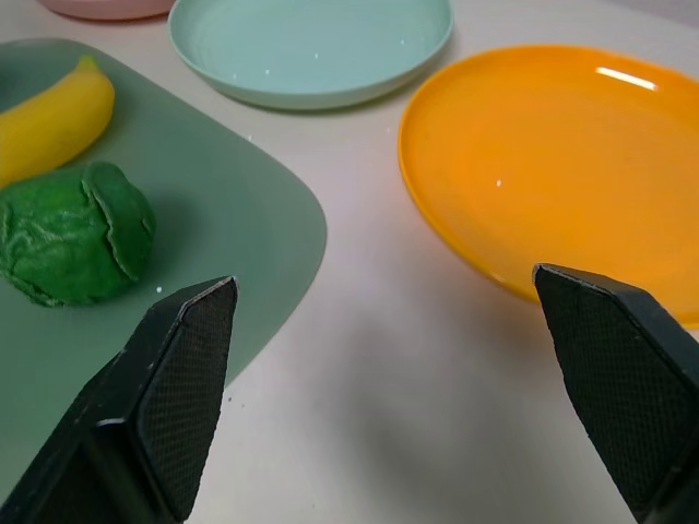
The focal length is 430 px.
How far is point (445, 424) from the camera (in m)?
0.162
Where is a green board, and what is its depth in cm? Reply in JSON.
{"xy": [216, 223], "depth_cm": 21.7}
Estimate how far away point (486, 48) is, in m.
0.311
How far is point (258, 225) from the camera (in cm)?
21.7
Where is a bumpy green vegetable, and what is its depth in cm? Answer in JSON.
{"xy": [76, 224], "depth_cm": 15.4}
